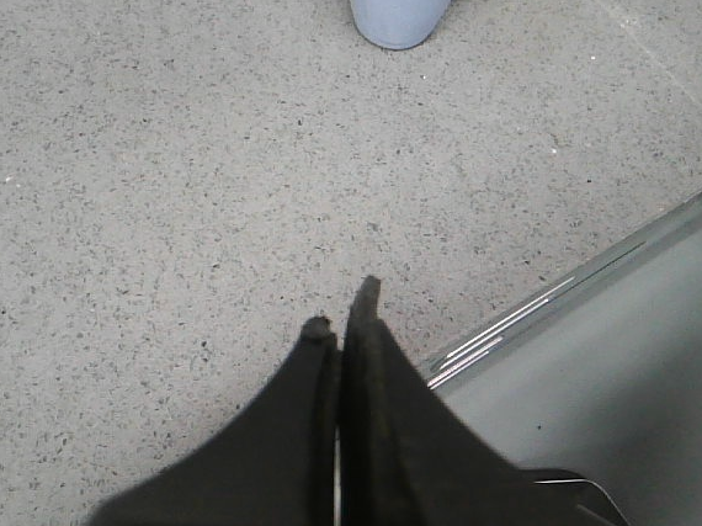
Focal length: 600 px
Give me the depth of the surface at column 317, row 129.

It's 14.2 inches away.

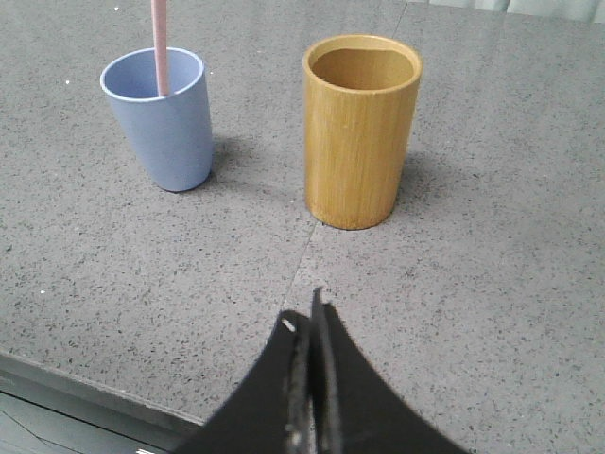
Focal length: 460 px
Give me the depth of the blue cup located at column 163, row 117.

It's 13.8 inches away.

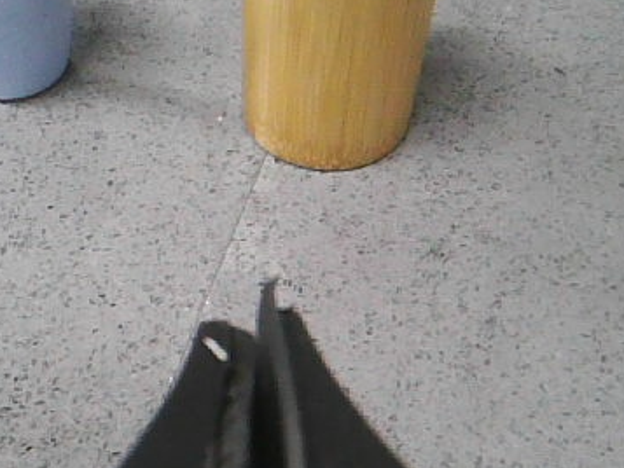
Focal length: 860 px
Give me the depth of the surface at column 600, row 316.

It's 13.8 inches away.

